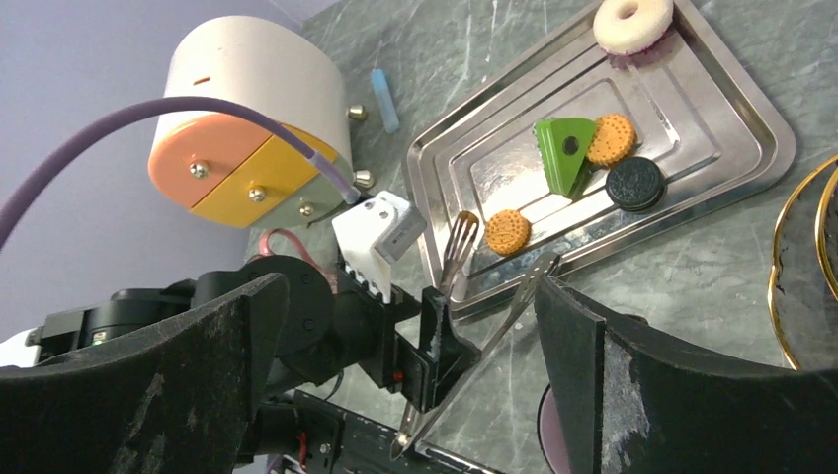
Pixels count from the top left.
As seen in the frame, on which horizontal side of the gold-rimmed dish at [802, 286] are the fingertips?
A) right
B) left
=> B
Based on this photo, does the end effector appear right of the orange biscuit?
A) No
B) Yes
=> A
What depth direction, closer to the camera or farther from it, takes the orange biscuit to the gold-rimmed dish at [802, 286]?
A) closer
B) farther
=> A
